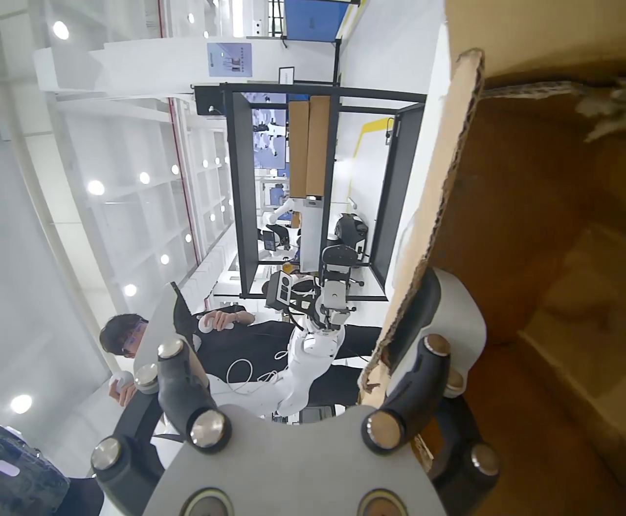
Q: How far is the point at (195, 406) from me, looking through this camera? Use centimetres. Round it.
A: The camera sees the point at (195, 406) at a depth of 6 cm.
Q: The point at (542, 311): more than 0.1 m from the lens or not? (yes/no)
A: Yes.
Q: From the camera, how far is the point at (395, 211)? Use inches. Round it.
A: The point at (395, 211) has a depth from the camera of 39 in.
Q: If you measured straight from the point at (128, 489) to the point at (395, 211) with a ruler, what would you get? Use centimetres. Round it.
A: The estimated distance from the point at (395, 211) to the point at (128, 489) is 106 cm.
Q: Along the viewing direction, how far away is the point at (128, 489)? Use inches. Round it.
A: The camera is separated from the point at (128, 489) by 2 in.
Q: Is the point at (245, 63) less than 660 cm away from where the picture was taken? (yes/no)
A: Yes.
